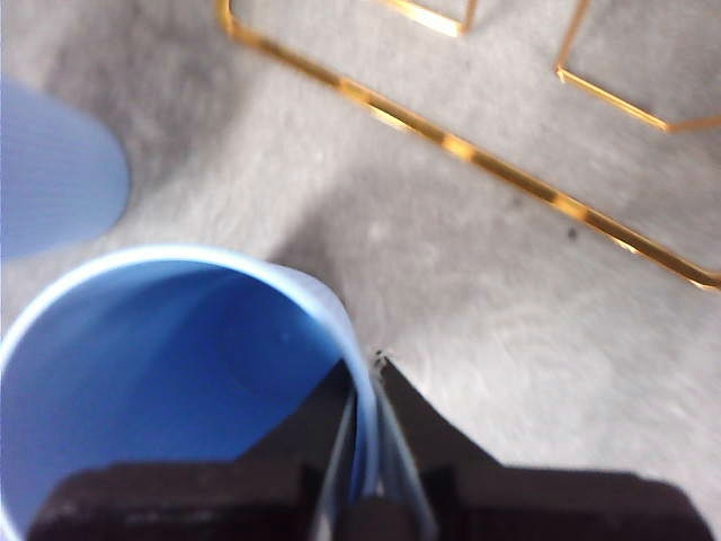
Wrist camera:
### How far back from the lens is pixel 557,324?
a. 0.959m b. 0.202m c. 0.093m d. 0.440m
b

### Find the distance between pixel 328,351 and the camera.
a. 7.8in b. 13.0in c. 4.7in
a

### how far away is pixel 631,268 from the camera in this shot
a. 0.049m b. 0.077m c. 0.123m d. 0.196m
d

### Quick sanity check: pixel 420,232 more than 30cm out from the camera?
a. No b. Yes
a

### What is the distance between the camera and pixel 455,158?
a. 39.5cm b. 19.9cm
b

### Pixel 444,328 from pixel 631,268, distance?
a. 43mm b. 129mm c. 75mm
c

